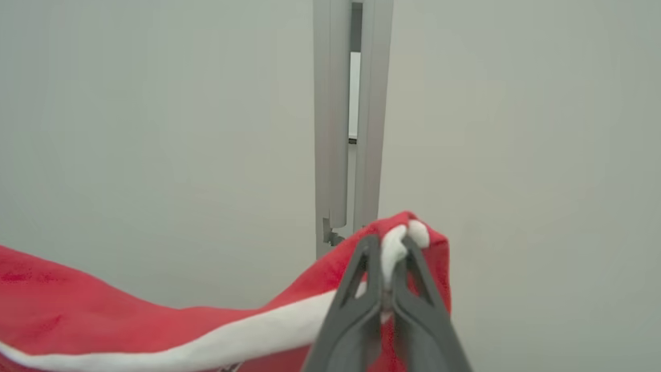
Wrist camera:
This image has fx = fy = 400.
Under 60 cm from the camera, the vertical metal post near <345, 86>? Reply YES or NO.
YES
How far do you reckon the vertical metal post near <345, 86> is from the surface at <19, 158>, in cm? Just the number.
54.8
Depth of the surface at <163, 111> from the viewer, in cm? Just the number.
53.7
What's the distance to the surface at <19, 158> from the camera position, in cm? Just the number.
66.0
Which sits in front relative to the camera, the surface at <241, 81> or the surface at <546, 141>?
surface at <546, 141>
Tell me the distance from the viewpoint to the surface at <247, 67>. I need it in cm. Just the number.
47.7
The surface at <439, 191> closer than 30 cm to the lens? Reply YES or NO.
NO
